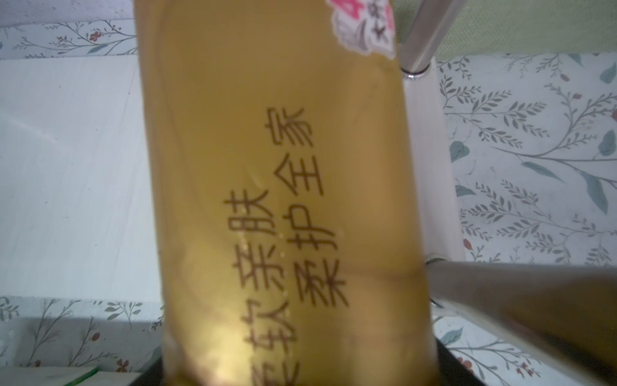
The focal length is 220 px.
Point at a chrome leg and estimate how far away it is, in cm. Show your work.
Pixel: (423, 33)
Edges: (412, 23), (441, 40)
Size in pixels = sqrt((441 - 412)**2 + (40 - 23)**2) = 34 px
True size ~ 2.4 cm
Distance from the camera = focal length * true size / size in pixels = 220 * 2.4 / 34 = 15.5 cm
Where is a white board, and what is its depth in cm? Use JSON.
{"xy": [66, 167], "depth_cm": 18.0}
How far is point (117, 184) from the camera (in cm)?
17.2
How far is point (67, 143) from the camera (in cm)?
18.6
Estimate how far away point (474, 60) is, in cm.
25.5
